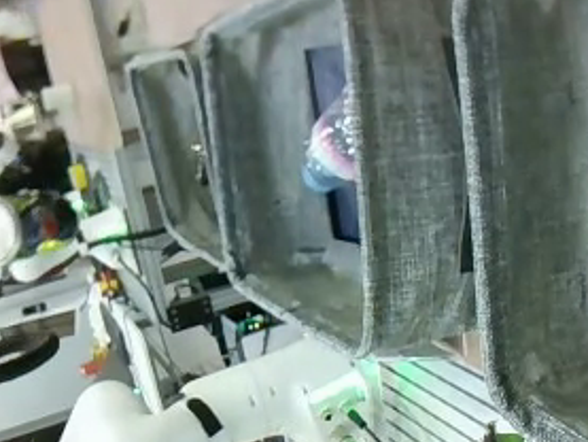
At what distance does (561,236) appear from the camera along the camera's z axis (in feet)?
1.233

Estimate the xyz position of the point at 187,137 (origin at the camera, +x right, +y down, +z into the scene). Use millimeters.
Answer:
(-136, -109, 990)

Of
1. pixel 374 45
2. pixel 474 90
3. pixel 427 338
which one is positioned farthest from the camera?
pixel 427 338

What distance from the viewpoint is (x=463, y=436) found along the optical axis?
0.845 m

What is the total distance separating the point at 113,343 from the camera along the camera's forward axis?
3.127 meters

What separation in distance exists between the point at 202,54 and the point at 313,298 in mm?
232

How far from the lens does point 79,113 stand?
107.91 inches

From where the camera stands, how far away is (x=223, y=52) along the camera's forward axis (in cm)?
64.9

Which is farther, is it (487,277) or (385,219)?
(385,219)

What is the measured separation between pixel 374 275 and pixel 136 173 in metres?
2.090

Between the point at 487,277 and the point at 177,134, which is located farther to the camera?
the point at 177,134

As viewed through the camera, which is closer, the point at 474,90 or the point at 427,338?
the point at 474,90

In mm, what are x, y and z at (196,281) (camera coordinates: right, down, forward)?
(-336, 207, 2646)

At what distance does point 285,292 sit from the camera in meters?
0.596

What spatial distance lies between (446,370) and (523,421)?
0.498 meters

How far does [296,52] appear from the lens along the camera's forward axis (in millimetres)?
642

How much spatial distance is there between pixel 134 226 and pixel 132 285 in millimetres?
420

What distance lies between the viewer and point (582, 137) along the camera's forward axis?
0.361m

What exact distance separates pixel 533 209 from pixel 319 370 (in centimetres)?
70.9

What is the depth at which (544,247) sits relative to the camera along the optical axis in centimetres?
37.2

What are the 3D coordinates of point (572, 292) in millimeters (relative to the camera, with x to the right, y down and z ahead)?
(145, 35, 383)

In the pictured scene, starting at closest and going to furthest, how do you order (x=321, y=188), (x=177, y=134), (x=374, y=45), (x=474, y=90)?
(x=474, y=90) < (x=374, y=45) < (x=321, y=188) < (x=177, y=134)

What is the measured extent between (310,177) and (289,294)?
9.4cm
